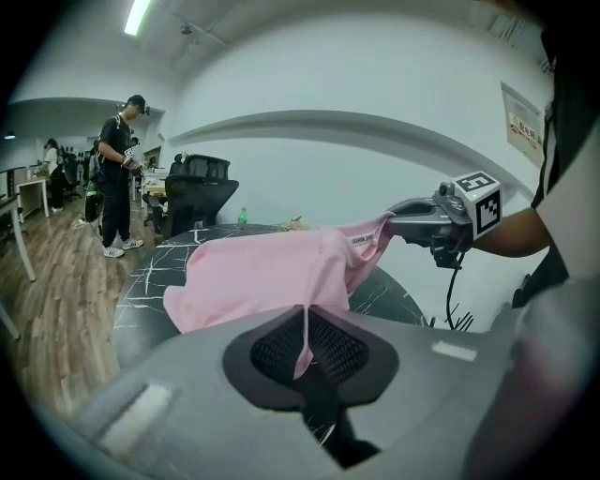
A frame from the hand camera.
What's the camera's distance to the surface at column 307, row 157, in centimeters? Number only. 99.4
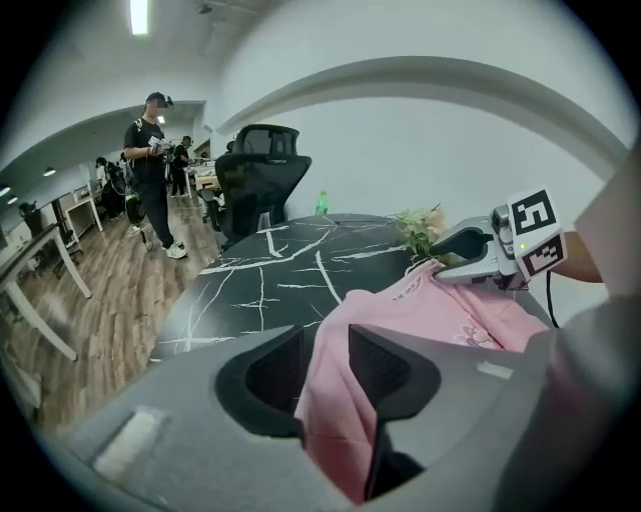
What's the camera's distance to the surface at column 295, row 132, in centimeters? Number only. 63.8
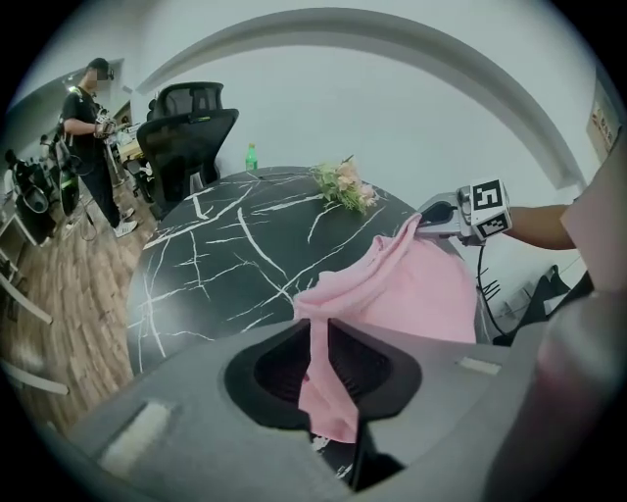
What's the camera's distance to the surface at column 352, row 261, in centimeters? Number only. 25.3
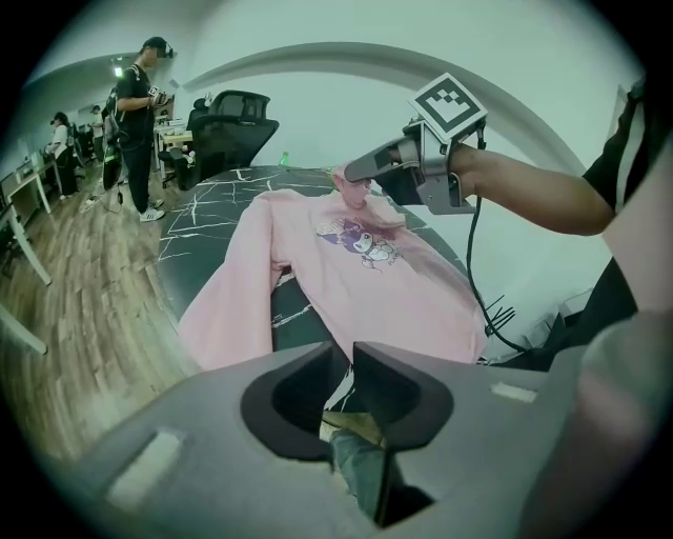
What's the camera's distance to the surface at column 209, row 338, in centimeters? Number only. 11.2
